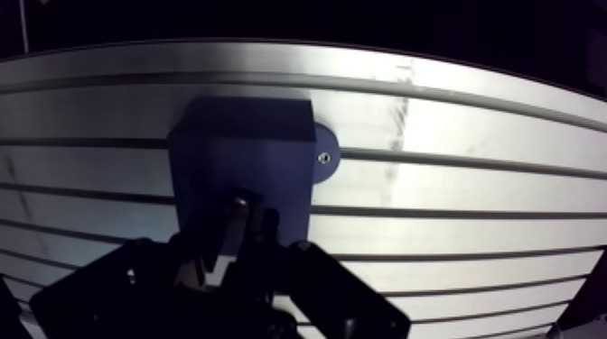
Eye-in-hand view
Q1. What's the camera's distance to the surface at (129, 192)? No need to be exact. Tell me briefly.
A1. It's about 261 millimeters away.

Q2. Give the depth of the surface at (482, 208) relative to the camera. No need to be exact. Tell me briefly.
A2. About 270 millimeters.

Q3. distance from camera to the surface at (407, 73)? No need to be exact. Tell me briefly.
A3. Looks like 215 millimeters.

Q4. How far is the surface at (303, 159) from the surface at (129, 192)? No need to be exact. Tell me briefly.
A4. ~171 millimeters

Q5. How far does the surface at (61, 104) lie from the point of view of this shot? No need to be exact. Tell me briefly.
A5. About 221 millimeters.

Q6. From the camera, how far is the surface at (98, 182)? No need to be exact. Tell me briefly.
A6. Maybe 256 millimeters.

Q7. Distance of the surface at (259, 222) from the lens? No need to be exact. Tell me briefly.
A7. About 163 millimeters.

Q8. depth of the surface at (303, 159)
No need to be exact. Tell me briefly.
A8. It's 169 millimeters away.

